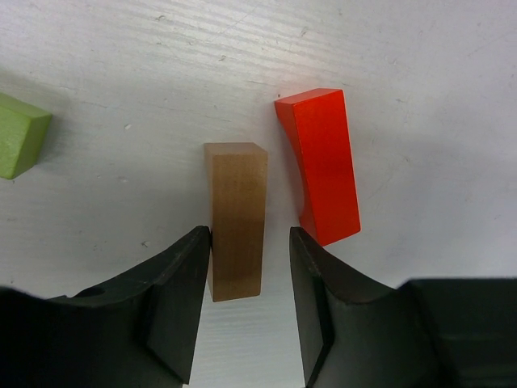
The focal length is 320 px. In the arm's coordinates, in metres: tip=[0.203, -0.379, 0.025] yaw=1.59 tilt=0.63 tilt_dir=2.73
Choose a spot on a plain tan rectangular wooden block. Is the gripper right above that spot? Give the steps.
Plain tan rectangular wooden block: pixel (236, 212)
Spot straight below the gripper: (245, 246)
Offset right in the picture ≈ -0.004 m
Offset up in the picture ≈ 0.019 m
Picture right, in the arm's axes = (cos(yaw), sin(yaw)) = (cos(1.59), sin(1.59)) = (-0.019, 1.000)
Picture up, in the arm's axes = (-sin(yaw), cos(yaw)) = (-1.000, -0.019)
Move = offset right · picture right + offset up · picture up = -0.004 · (-0.019, 1.000) + 0.019 · (-1.000, -0.019) = (-0.019, -0.004) m
Target = tip + move = (0.203, -0.379) + (-0.019, -0.004) = (0.184, -0.383) m
Distance to move = √((-0.019)² + (-0.004)²) = 0.019 m
Lined up (within 0.02 m)? 0.019 < 0.02, so yes
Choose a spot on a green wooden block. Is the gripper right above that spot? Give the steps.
Green wooden block: pixel (18, 144)
Spot straight below the gripper: (245, 246)
Offset right in the picture ≈ -0.083 m
Offset up in the picture ≈ 0.051 m
Picture right, in the arm's axes = (cos(yaw), sin(yaw)) = (cos(1.59), sin(1.59)) = (-0.019, 1.000)
Picture up, in the arm's axes = (-sin(yaw), cos(yaw)) = (-1.000, -0.019)
Move = offset right · picture right + offset up · picture up = -0.083 · (-0.019, 1.000) + 0.051 · (-1.000, -0.019) = (-0.049, -0.084) m
Target = tip + move = (0.203, -0.379) + (-0.049, -0.084) = (0.154, -0.463) m
Distance to move = √((-0.049)² + (-0.084)²) = 0.097 m
Lined up (within 0.02 m)? 0.097 ≥ 0.02, so no
